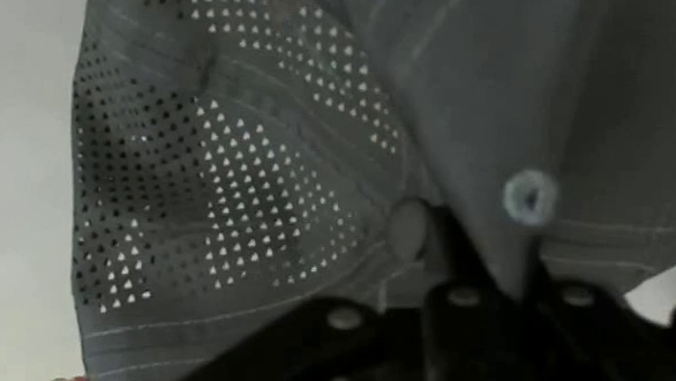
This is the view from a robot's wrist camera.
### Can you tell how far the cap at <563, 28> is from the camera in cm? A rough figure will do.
14

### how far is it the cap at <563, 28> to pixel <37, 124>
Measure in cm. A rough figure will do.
96

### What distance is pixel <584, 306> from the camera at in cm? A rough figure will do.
13

